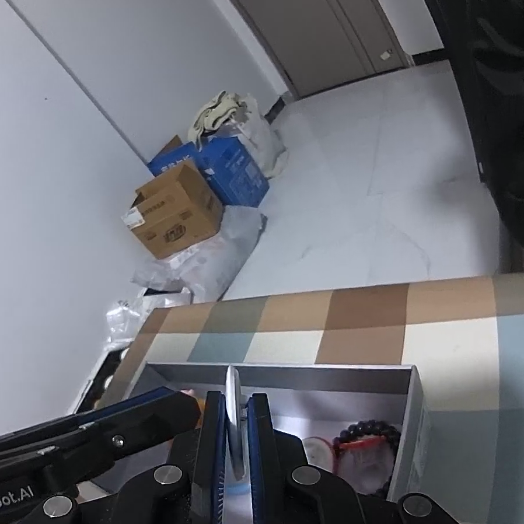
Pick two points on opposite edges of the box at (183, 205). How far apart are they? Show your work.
Actual size: about 29.4 cm
Opposite edges: (138, 238), (209, 187)
Apparent size = sqrt((209 - 138)^2 + (238 - 187)^2) = 87 px
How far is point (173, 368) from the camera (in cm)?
23.6
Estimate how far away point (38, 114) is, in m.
0.936
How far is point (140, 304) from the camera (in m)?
1.144
